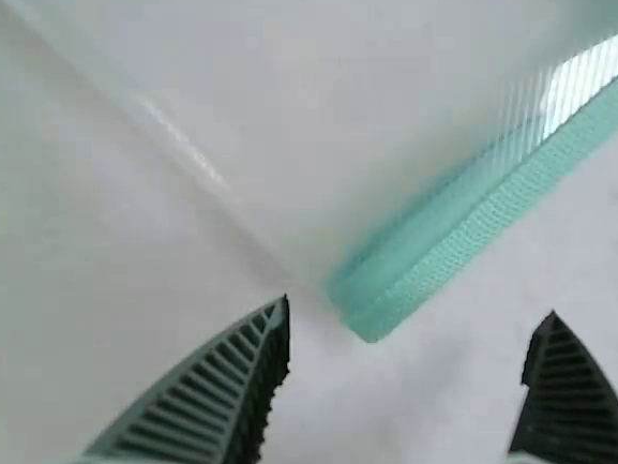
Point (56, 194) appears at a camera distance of 17.3 cm.
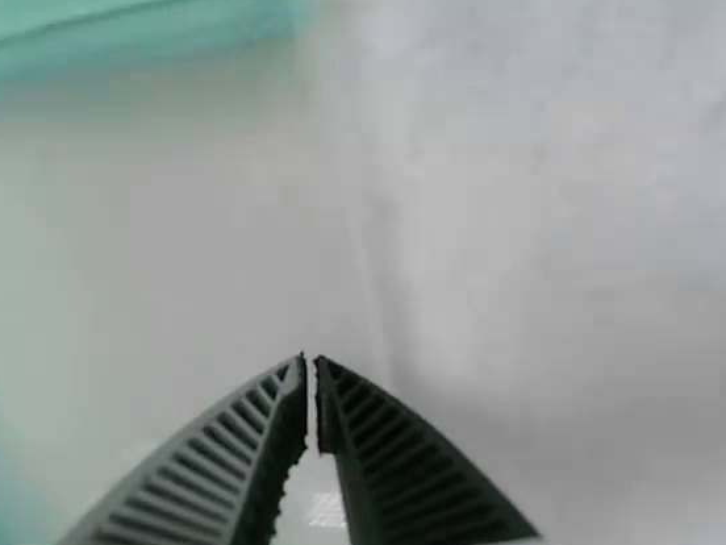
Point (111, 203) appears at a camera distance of 13.9 cm.
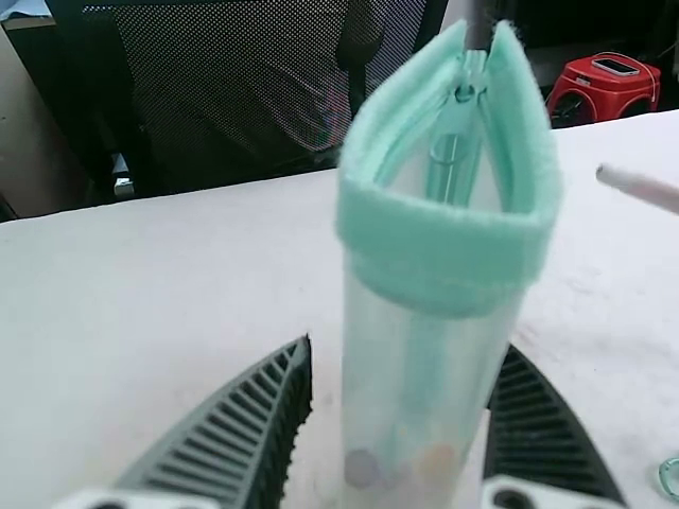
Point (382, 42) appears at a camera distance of 59.2 cm.
